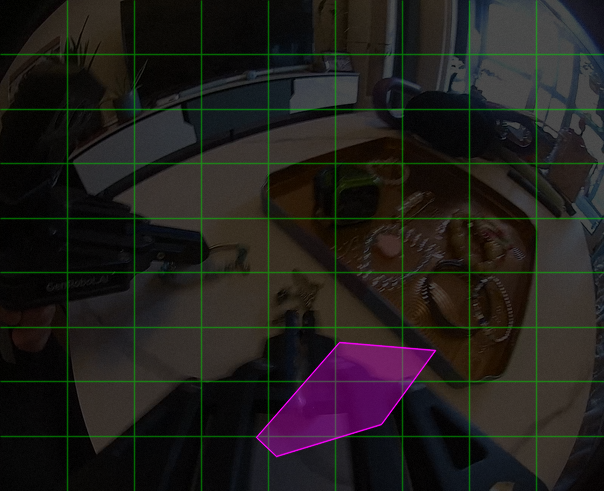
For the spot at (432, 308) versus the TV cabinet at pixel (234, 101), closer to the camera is the spot at (432, 308).
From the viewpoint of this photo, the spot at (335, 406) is 6.9 cm away.
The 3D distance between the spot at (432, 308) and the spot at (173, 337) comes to 17.6 cm.
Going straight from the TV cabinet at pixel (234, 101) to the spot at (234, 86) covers 8.2 cm.
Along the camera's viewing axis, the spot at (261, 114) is 107.3 cm out.
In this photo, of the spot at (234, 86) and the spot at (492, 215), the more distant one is the spot at (234, 86).
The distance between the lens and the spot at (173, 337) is 13.1 cm.
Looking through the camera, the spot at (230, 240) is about 18.6 cm away.
